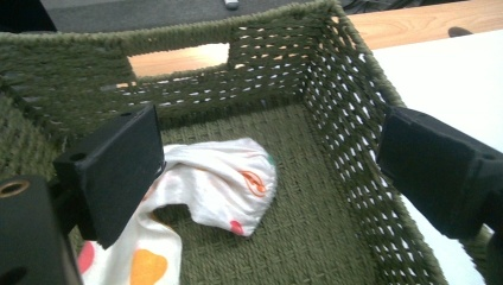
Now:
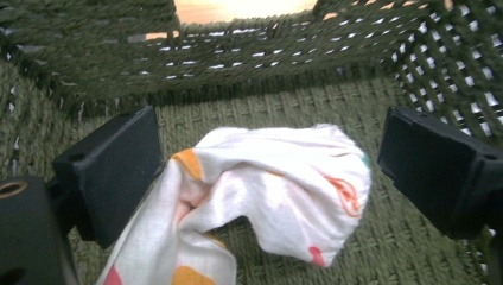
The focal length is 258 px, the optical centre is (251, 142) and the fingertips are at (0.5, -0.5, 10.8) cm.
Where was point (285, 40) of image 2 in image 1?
[211, 83]
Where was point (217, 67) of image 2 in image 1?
[166, 104]
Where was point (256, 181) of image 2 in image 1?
[189, 176]
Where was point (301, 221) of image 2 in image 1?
[222, 201]
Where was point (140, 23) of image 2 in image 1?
[108, 78]
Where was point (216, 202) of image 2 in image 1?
[160, 190]
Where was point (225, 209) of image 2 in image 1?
[167, 194]
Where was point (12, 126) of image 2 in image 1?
[17, 150]
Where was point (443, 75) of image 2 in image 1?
[324, 100]
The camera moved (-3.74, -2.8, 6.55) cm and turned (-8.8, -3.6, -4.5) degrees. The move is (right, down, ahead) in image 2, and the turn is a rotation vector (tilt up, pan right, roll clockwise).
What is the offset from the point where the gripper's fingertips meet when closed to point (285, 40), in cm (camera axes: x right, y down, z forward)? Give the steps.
Match in image 1: (211, 83)
Lens distortion: small
Without the rotation = (211, 83) rotated by (8.8, 3.6, 4.5) degrees = (232, 38)
Parallax in x = 232 - 285 = -53 px
Pixels from centre = 232 - 251 = -19 px
Depth = (focal length × move right - pixels from centre × move ahead) / parallax = (258 × (-3.74) - (-19) × 6.55) / (-53) = (-964.92 - (-124.45)) / (-53) = -840.47 / (-53) = 15.9 cm
Right of the camera = (x - centre x) × depth / focal length = (285 - 251) × 15.9 / 258 = 2.1 cm
Down from the camera = (y - centre y) × depth / focal length = (40 - 142) × 15.9 / 258 = -6.3 cm
From the fingertips = (right, down, depth) - fingertips = (2.1, -6.3, 15.9) - (0.5, -0.5, 10.8) = (1.6, -5.8, 5.1) cm
Between the fingers? no
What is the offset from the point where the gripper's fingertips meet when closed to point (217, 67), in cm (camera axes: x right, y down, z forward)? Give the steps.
Match in image 1: (166, 104)
Lens distortion: small
Without the rotation = (166, 104) rotated by (8.8, 3.6, 4.5) degrees = (186, 57)
Parallax in x = 186 - 217 = -31 px
Pixels from centre = 186 - 251 = -65 px
Depth = (focal length × move right - pixels from centre × move ahead) / parallax = (258 × (-3.74) - (-65) × 6.55) / (-31) = (-964.92 - (-425.75)) / (-31) = -539.17 / (-31) = 17.4 cm
Right of the camera = (x - centre x) × depth / focal length = (217 - 251) × 17.4 / 258 = -2.3 cm
Down from the camera = (y - centre y) × depth / focal length = (67 - 142) × 17.4 / 258 = -5.1 cm
From the fingertips = (right, down, depth) - fingertips = (-2.3, -5.1, 17.4) - (0.5, -0.5, 10.8) = (-2.8, -4.6, 6.6) cm
Between the fingers? no
